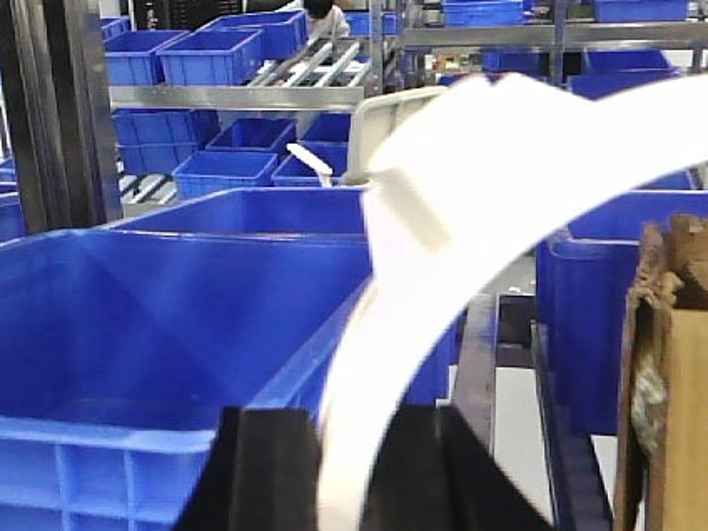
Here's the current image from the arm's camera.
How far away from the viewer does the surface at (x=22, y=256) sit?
662 millimeters.
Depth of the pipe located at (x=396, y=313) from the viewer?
103 millimeters.
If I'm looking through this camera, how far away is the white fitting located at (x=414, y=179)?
107 millimeters.
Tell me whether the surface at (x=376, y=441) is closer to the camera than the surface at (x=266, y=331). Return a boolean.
True
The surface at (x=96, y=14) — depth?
975 millimeters.
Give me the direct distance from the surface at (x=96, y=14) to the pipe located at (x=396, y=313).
975 millimeters.
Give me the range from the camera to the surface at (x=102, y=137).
1032 millimeters.
